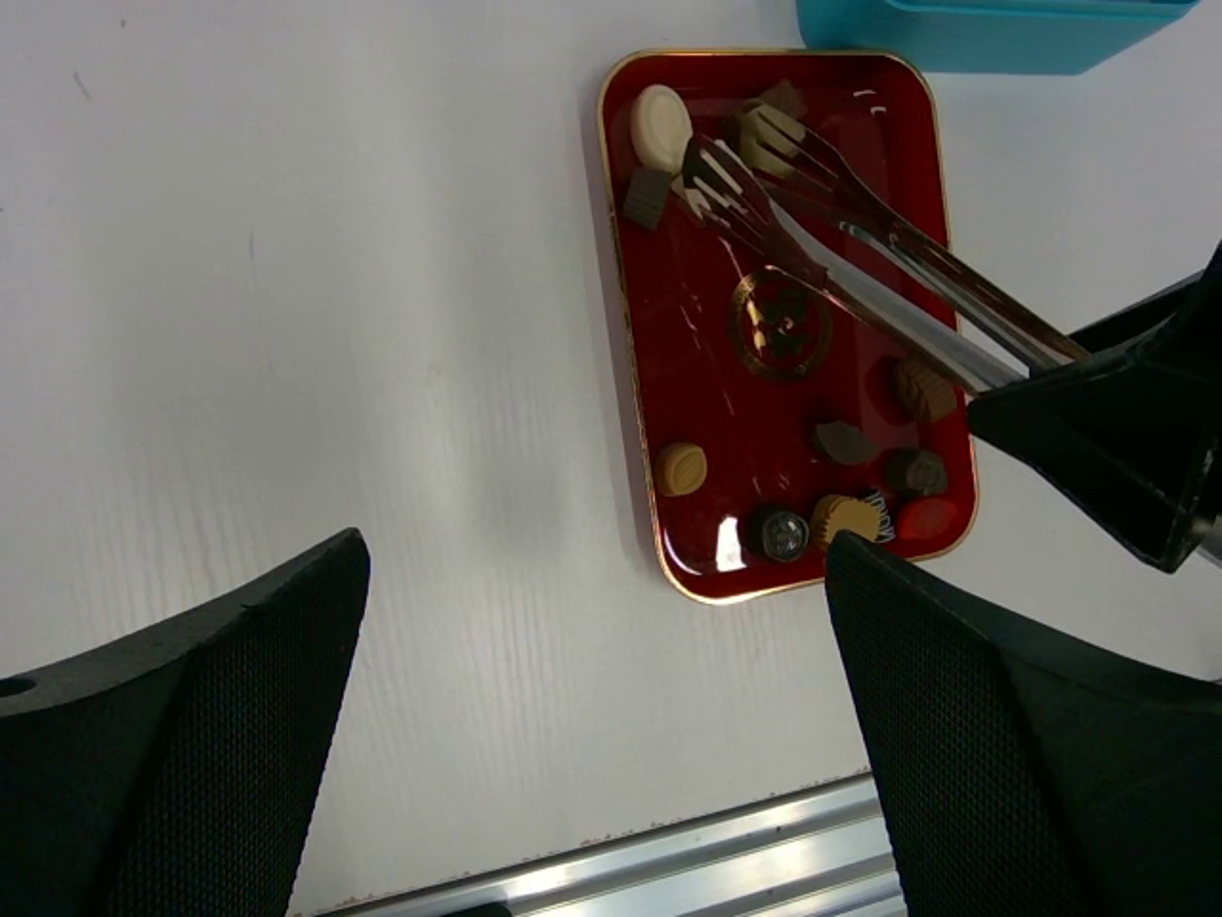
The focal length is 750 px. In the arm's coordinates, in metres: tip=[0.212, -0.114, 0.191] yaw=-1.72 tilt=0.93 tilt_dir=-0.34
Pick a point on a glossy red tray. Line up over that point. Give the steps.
Glossy red tray: at (749, 409)
Going straight down, the gripper lands at: (496, 517)
Offset right in the image ≈ 0.114 m
Offset up in the image ≈ 0.048 m
Image right, in the arm's axes = (cos(yaw), sin(yaw)) = (cos(-1.72), sin(-1.72)) = (-0.149, -0.989)
Image up, in the arm's axes = (-sin(yaw), cos(yaw)) = (0.989, -0.149)
Move = offset right × image right + offset up × image up = 0.114 × (-0.149, -0.989) + 0.048 × (0.989, -0.149) = (0.030, -0.120) m
Goal = tip + move = (0.212, -0.114) + (0.030, -0.120) = (0.242, -0.234) m
Distance to move = √(0.030² + (-0.120)²) = 0.124 m
Lined up already (within 0.02 m)? 0.124 ≥ 0.02, so no
